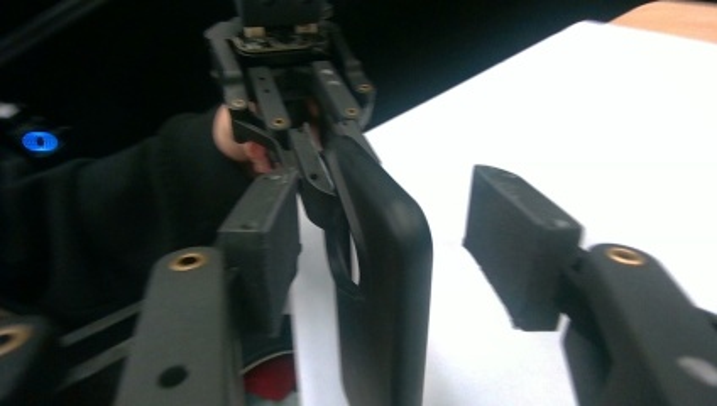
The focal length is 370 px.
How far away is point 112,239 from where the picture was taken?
32.3 centimetres

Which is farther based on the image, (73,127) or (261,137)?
(73,127)

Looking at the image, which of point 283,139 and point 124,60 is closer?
point 283,139

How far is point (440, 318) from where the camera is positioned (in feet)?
0.92

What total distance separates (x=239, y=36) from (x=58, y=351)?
0.566 ft

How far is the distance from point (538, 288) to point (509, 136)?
0.36 meters

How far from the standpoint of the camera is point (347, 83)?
0.19 meters

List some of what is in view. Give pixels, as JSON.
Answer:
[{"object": "case", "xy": [381, 279]}]

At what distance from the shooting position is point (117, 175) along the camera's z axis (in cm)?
31.5

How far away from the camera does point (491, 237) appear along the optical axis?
9.6cm

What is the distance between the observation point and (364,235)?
114mm

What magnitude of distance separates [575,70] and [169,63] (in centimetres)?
89.3

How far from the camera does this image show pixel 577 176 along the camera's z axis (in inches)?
12.79

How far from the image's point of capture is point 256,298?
0.252ft

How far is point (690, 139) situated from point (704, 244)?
112 millimetres

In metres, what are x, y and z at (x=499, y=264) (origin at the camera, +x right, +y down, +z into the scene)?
(0.036, 0.016, 0.092)

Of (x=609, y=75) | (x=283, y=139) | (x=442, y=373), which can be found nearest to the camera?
(x=283, y=139)

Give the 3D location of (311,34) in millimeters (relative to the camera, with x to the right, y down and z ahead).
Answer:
(-25, -91, 198)
